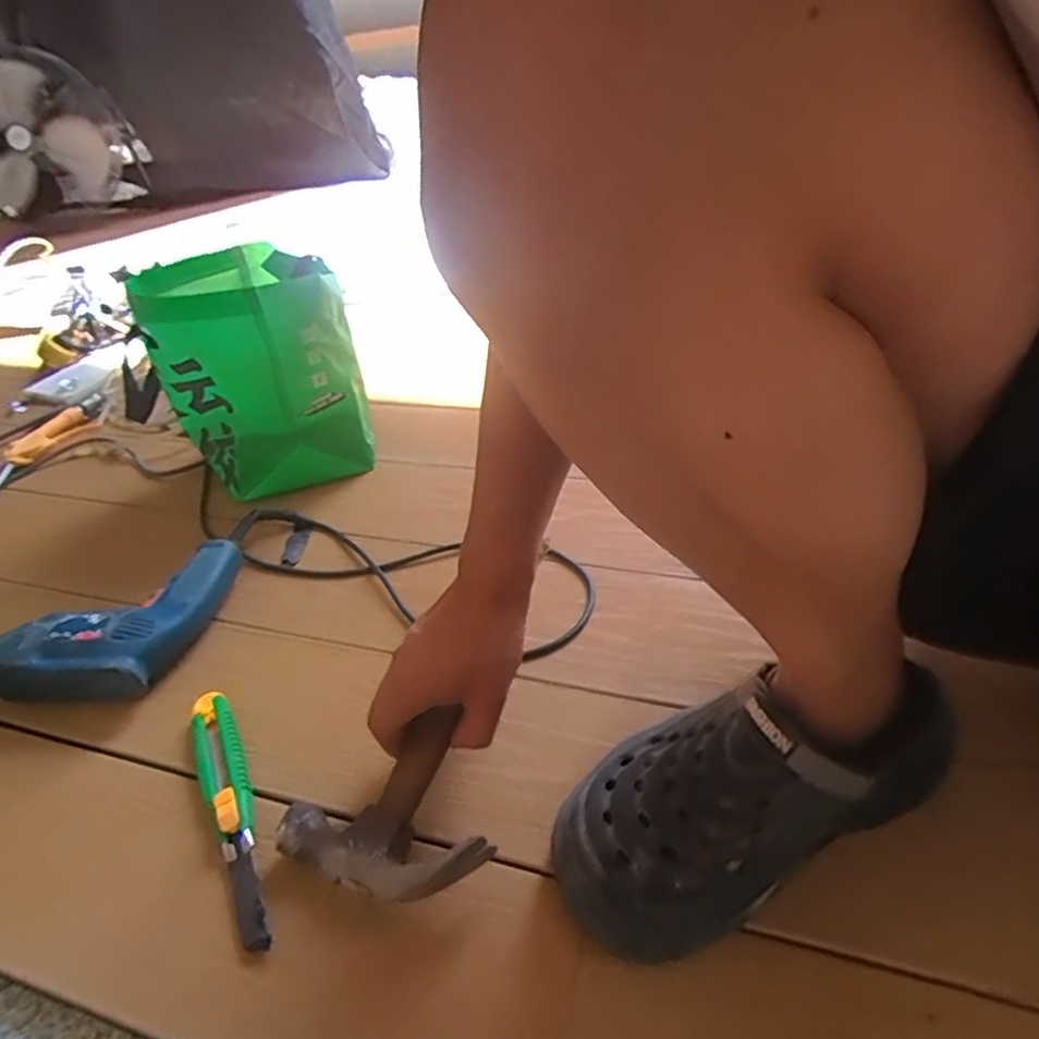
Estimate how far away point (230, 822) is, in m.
0.492
